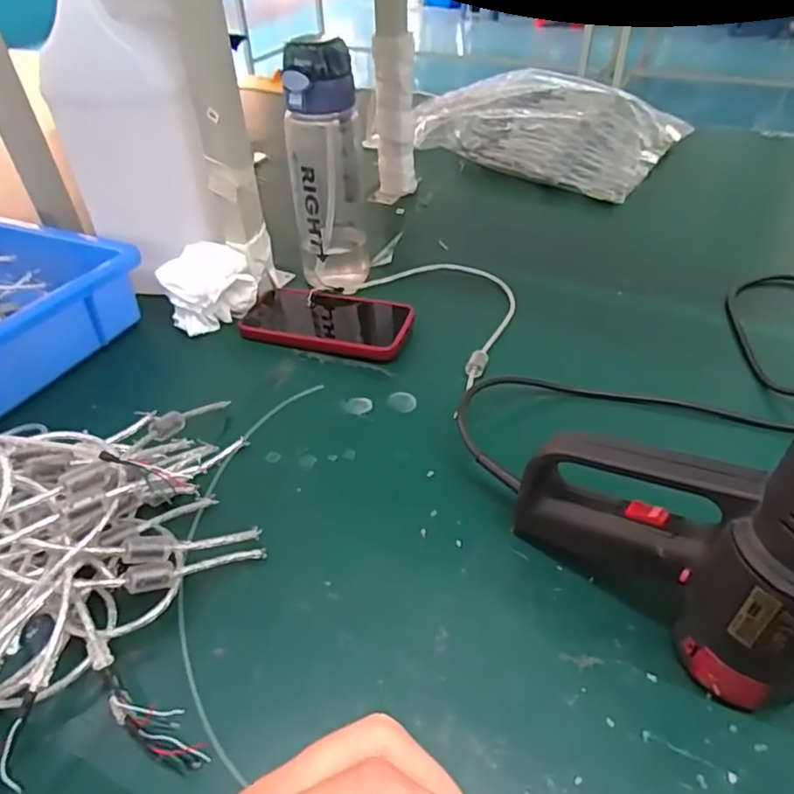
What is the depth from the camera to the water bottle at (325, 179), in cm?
60.9
